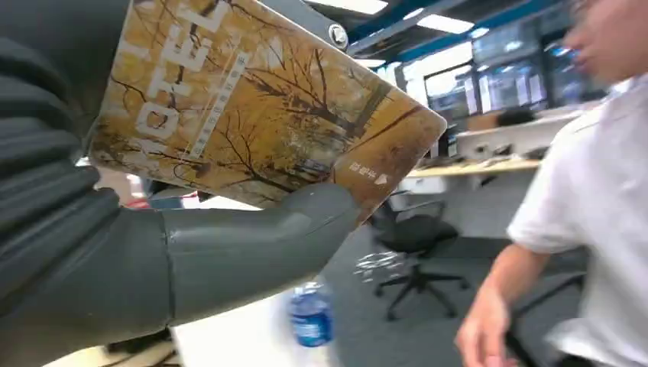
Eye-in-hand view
Less than 300 centimetres between the lens and the point at (447, 143)? True or false?
false
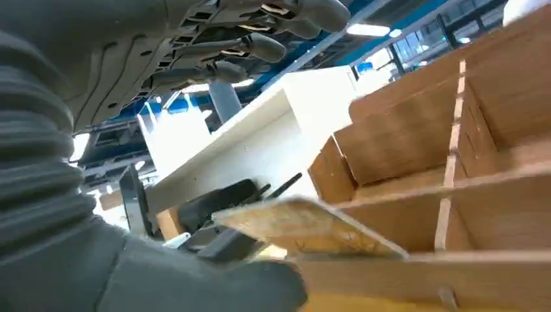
Less than 7.1 centimetres between the lens and the point at (448, 80)? True or false?
false
